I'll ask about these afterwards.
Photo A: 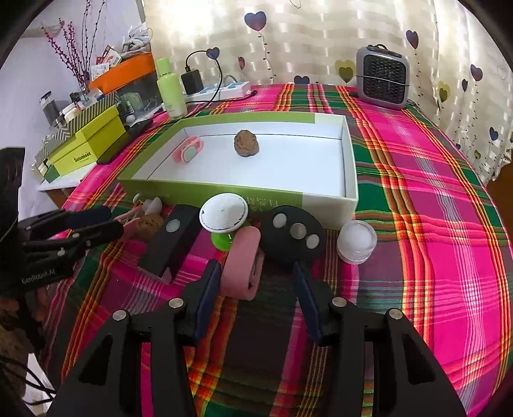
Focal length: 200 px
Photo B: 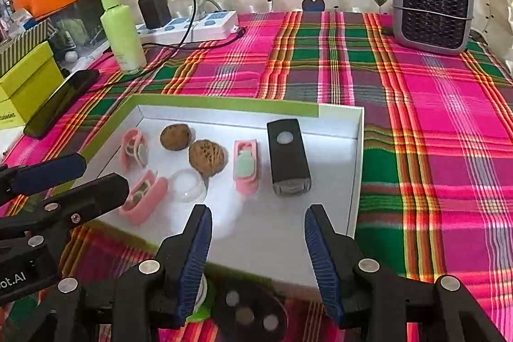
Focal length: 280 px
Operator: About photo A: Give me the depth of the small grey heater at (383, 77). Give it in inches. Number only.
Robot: 10.1
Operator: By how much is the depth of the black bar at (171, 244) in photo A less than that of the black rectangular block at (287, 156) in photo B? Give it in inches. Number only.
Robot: 2.9
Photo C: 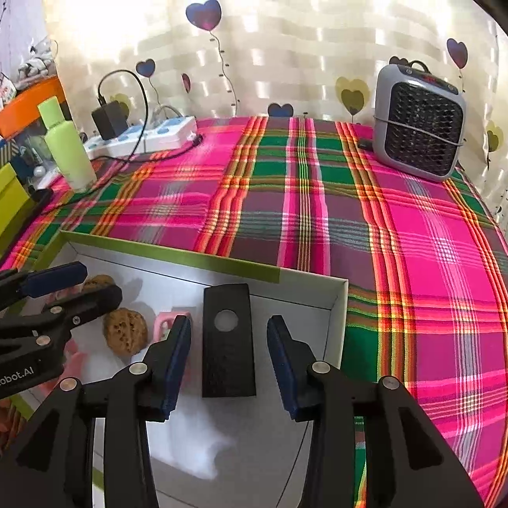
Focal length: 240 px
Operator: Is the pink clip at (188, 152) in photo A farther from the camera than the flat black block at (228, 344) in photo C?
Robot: yes
